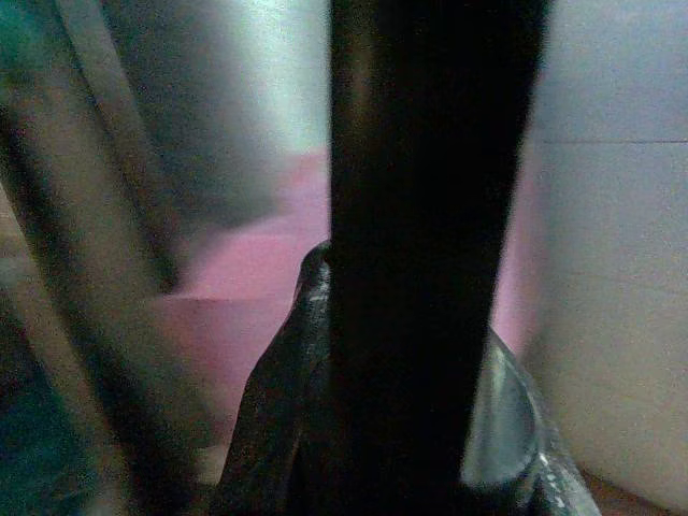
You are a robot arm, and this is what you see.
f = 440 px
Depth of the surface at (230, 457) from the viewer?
The distance from the camera to the surface at (230, 457) comes out to 2.4 in.
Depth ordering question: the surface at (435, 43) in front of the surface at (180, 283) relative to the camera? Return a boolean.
True
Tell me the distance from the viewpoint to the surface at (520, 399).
By my estimate, the surface at (520, 399) is 2.5 in from the camera.
